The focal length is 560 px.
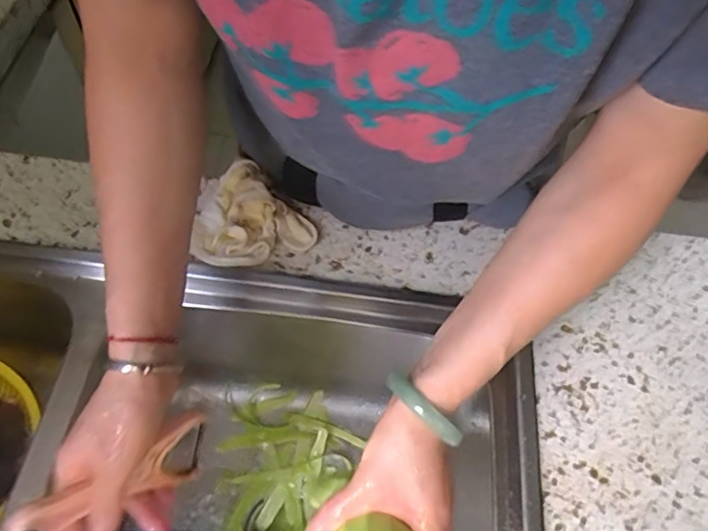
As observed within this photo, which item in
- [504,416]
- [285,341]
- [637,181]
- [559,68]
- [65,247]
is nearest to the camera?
[559,68]

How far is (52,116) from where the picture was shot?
81.7 centimetres

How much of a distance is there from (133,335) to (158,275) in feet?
0.139

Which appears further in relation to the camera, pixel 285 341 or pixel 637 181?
pixel 285 341

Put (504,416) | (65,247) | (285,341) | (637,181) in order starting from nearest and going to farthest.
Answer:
(637,181)
(504,416)
(65,247)
(285,341)

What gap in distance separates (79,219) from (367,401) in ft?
1.246

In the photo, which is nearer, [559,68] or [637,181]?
[559,68]

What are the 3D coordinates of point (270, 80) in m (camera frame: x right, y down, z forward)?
(-0.048, -0.106, 0.320)

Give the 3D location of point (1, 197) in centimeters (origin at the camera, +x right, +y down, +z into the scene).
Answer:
(-35.6, -6.9, 56.4)

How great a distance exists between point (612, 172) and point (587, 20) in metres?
0.147

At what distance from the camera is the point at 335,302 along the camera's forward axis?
535mm

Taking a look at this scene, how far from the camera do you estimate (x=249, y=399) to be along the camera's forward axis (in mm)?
672

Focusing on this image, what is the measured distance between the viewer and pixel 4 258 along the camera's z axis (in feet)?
1.710

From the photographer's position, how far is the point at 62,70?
843 mm

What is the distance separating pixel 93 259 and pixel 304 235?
20.3cm

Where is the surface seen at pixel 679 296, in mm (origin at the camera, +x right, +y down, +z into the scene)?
(322, 31, 553)

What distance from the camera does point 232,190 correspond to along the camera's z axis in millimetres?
549

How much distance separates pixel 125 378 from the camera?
1.201 feet

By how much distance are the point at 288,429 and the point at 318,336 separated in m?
0.118

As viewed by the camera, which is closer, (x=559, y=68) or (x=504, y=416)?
(x=559, y=68)

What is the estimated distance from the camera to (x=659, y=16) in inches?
9.69

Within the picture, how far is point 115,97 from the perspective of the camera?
1.169 feet

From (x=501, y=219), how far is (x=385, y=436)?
24.4 centimetres
